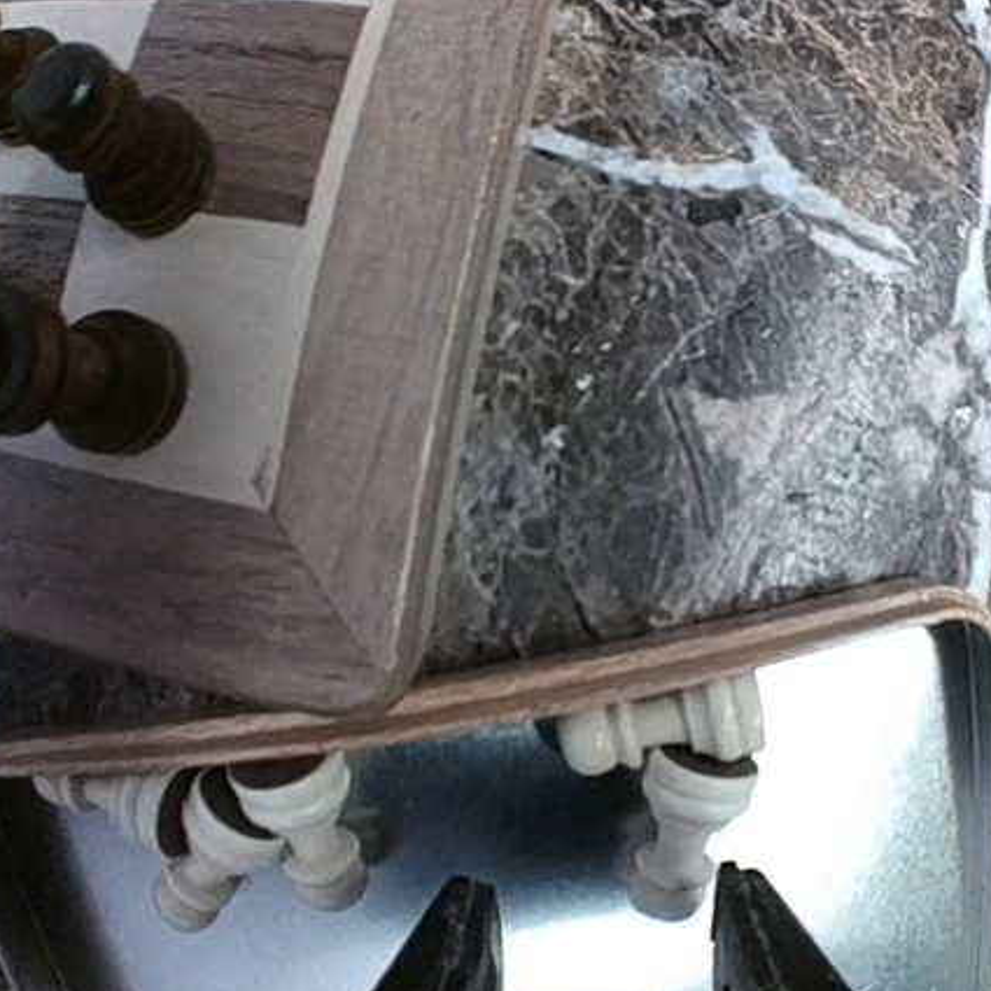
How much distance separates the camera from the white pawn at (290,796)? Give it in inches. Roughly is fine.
4 inches
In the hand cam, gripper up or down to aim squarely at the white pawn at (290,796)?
up
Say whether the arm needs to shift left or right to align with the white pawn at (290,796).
left
